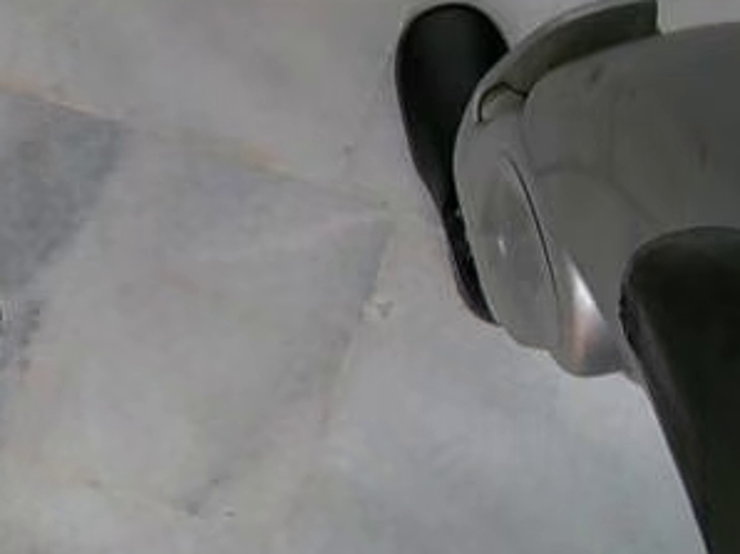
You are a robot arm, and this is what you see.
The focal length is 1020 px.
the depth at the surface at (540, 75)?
About 31.9 cm.

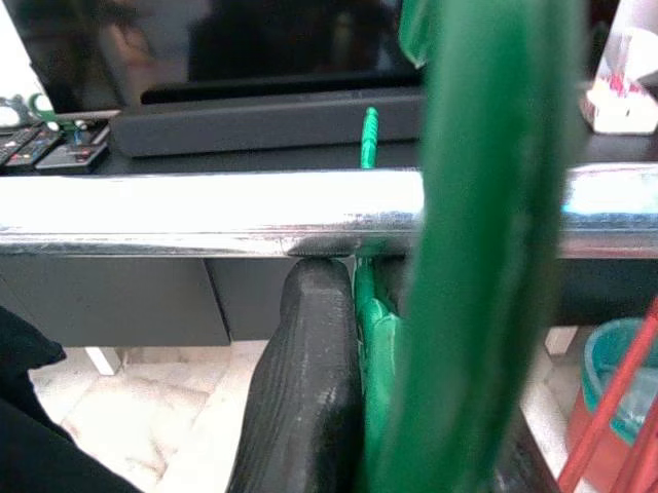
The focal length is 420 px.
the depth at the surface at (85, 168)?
About 71.3 cm.

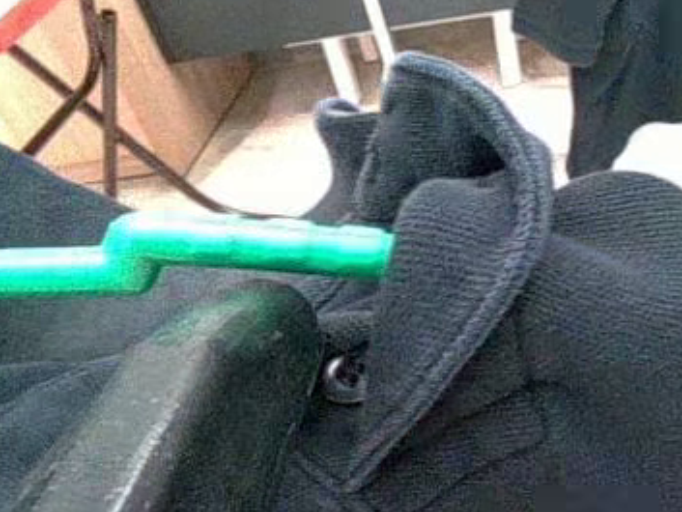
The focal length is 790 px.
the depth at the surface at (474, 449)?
About 9.5 cm.

